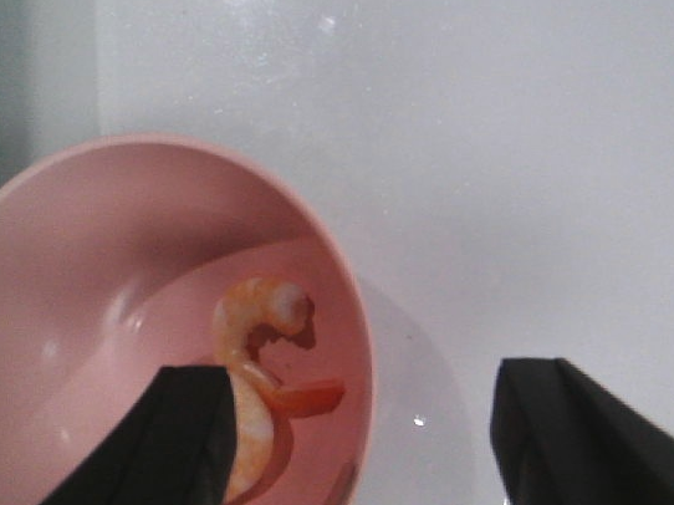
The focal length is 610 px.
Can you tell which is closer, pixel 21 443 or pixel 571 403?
pixel 571 403

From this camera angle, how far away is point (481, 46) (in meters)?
0.216

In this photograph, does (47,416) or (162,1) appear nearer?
(47,416)

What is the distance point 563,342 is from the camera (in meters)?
0.207

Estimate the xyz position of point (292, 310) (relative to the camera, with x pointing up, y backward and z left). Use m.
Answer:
(-0.019, -0.200, 0.014)

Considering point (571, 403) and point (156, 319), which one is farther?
point (156, 319)

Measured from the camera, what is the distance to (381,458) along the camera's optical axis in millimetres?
215

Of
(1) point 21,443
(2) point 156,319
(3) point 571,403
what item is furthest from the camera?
(2) point 156,319

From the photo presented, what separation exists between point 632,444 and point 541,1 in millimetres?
179

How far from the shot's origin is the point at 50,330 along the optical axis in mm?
208

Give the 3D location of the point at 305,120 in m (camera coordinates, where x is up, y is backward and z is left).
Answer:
(0.049, -0.225, 0.012)

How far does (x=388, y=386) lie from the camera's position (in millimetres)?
216

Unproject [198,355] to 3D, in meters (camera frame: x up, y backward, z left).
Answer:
(-0.036, -0.218, 0.049)

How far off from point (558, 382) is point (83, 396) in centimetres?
17.4

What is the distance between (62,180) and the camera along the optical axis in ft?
0.583

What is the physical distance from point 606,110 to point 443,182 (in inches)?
2.34

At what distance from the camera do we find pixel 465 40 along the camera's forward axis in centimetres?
21.7

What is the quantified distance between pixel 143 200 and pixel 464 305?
0.112 meters

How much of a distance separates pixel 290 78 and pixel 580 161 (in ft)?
0.352

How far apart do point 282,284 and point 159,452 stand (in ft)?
0.386

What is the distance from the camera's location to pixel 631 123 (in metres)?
0.206

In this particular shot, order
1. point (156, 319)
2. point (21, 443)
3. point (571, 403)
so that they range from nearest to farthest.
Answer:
point (571, 403) < point (21, 443) < point (156, 319)

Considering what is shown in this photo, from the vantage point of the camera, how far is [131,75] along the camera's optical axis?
0.781 feet
